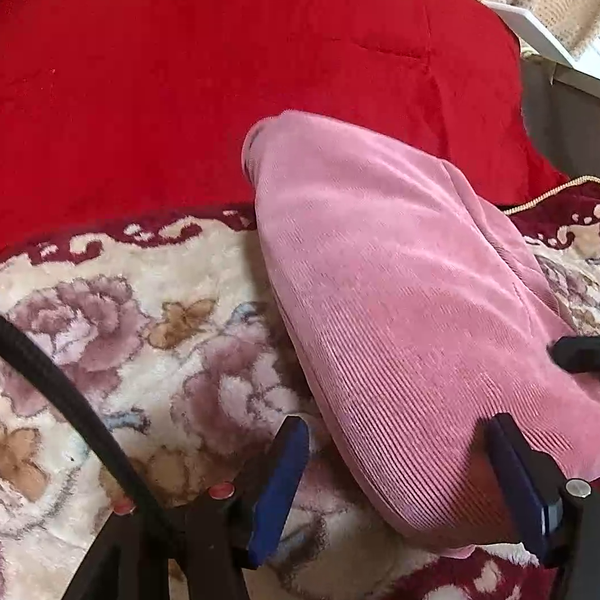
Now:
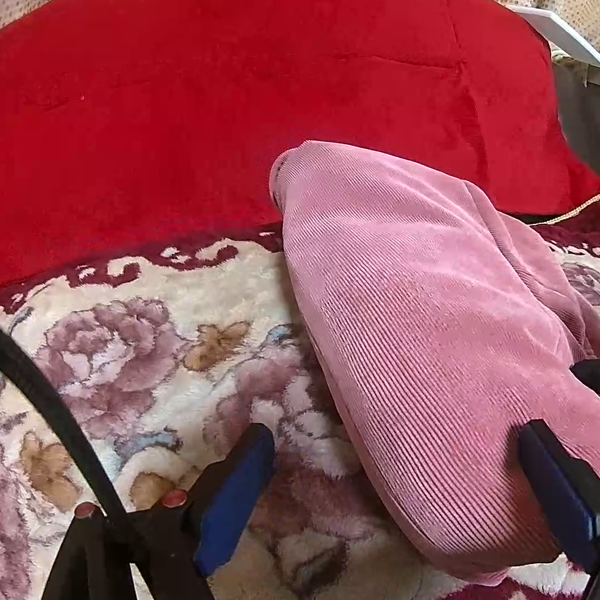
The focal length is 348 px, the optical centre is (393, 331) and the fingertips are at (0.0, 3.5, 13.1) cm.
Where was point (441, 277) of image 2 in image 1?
[418, 257]
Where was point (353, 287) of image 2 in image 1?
[329, 263]
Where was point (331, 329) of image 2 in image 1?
[305, 306]
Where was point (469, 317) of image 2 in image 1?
[446, 298]
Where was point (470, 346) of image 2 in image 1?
[446, 328]
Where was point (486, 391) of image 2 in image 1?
[460, 375]
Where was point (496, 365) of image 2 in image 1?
[470, 348]
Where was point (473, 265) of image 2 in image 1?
[450, 245]
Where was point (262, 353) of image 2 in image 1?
[228, 330]
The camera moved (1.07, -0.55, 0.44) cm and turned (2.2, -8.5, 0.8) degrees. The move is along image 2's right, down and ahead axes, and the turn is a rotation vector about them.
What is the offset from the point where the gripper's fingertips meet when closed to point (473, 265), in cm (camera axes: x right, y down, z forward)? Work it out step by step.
In image 1: (450, 245)
Lens distortion: too large to triangulate
Estimated depth ~ 18.0 cm
Right of the camera ~ 4.3 cm
Down from the camera ~ -3.5 cm
Offset = (right, down, depth) - fingertips = (4.3, -3.5, 18.0) - (0.0, 3.5, 13.1) = (4.3, -7.0, 4.9) cm
Would closing now pinch that exact spot? no
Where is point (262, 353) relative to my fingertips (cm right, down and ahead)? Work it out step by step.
In image 1: (228, 330)
Lens distortion: too large to triangulate
Estimated depth ~ 21.6 cm
Right of the camera ~ -8.6 cm
Down from the camera ~ 1.4 cm
Offset = (right, down, depth) - fingertips = (-8.6, 1.4, 21.6) - (0.0, 3.5, 13.1) = (-8.6, -2.1, 8.5) cm
Would closing now pinch that exact spot? no
